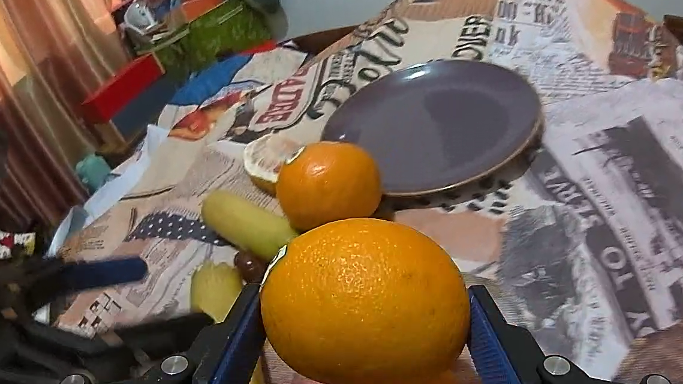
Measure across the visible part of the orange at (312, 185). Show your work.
Actual size ≈ 6.3 cm
Opposite edges: (276, 194), (377, 171)
Apparent size = √((377 - 276)² + (194 - 171)²) = 104 px
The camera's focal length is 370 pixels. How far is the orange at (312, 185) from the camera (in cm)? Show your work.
Distance = focal length · actual size / apparent size = 370 · 6.3 / 104 = 22.4 cm
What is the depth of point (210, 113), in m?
0.502
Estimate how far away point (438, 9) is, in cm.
53.2
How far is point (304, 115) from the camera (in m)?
0.392
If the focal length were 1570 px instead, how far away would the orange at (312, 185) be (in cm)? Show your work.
Distance = focal length · actual size / apparent size = 1570 · 6.3 / 104 = 95.1 cm
